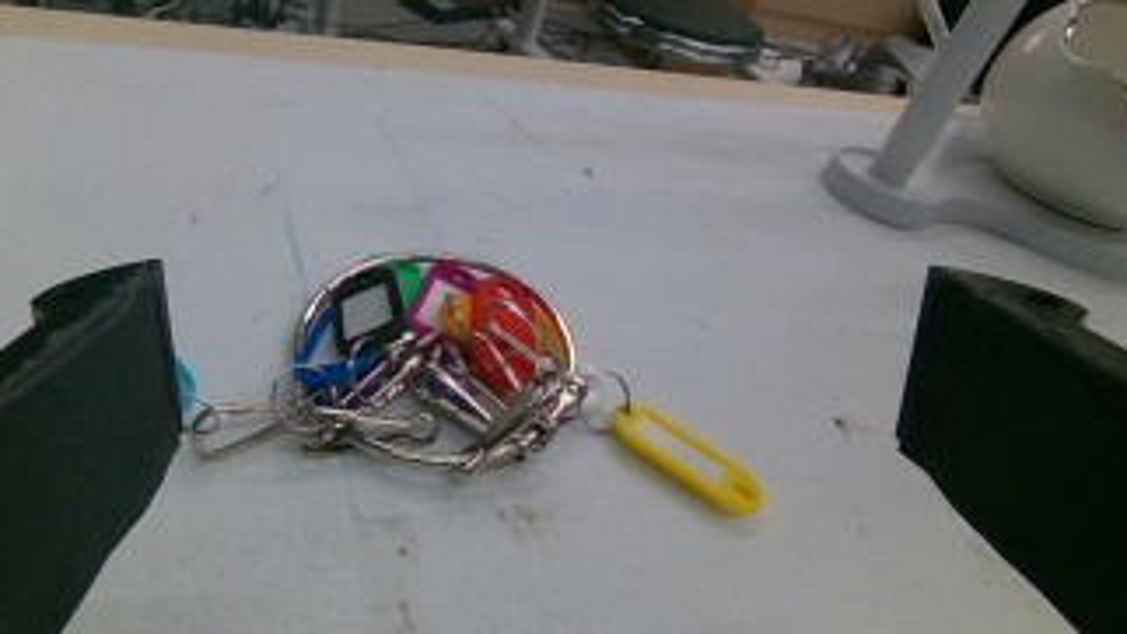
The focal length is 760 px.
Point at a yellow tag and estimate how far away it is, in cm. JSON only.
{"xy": [726, 488], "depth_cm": 21.7}
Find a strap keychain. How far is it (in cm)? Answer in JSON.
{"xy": [449, 345], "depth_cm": 22.3}
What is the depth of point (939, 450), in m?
0.09
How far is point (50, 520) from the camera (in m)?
0.06
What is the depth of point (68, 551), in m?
0.06
